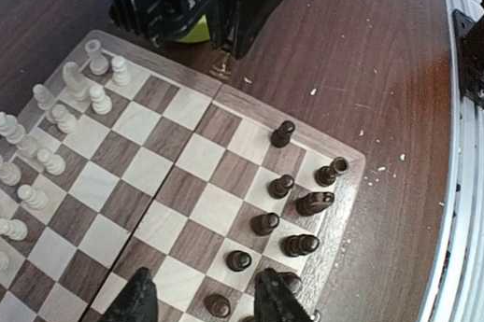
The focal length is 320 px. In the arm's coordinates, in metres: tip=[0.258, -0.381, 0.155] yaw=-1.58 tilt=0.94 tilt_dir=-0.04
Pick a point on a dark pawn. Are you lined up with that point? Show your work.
Dark pawn: pixel (280, 136)
Spot straight below the gripper: (197, 282)
Error right in the picture ≈ 0.061 m
Error up in the picture ≈ 0.106 m
Picture right, in the arm's axes = (cos(yaw), sin(yaw)) = (cos(-1.58), sin(-1.58)) = (-0.009, -1.000)
Picture up, in the arm's axes = (-sin(yaw), cos(yaw)) = (1.000, -0.009)
Move = error right · picture right + error up · picture up = 0.061 · (-0.009, -1.000) + 0.106 · (1.000, -0.009) = (0.105, -0.062) m
New position = tip + move = (0.258, -0.381) + (0.105, -0.062) = (0.363, -0.443) m
Distance to move = √(0.105² + (-0.062)²) = 0.122 m
Lined up (within 0.02 m)? 0.122 ≥ 0.02, so no
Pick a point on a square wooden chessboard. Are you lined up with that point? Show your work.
Square wooden chessboard: pixel (160, 190)
Spot straight below the gripper: (197, 282)
Error right in the picture ≈ -0.029 m
Error up in the picture ≈ 0.066 m
Picture right, in the arm's axes = (cos(yaw), sin(yaw)) = (cos(-1.58), sin(-1.58)) = (-0.009, -1.000)
Picture up, in the arm's axes = (-sin(yaw), cos(yaw)) = (1.000, -0.009)
Move = error right · picture right + error up · picture up = -0.029 · (-0.009, -1.000) + 0.066 · (1.000, -0.009) = (0.066, 0.028) m
New position = tip + move = (0.258, -0.381) + (0.066, 0.028) = (0.324, -0.353) m
Distance to move = √(0.066² + 0.028²) = 0.072 m
Lined up (within 0.02 m)? 0.072 ≥ 0.02, so no
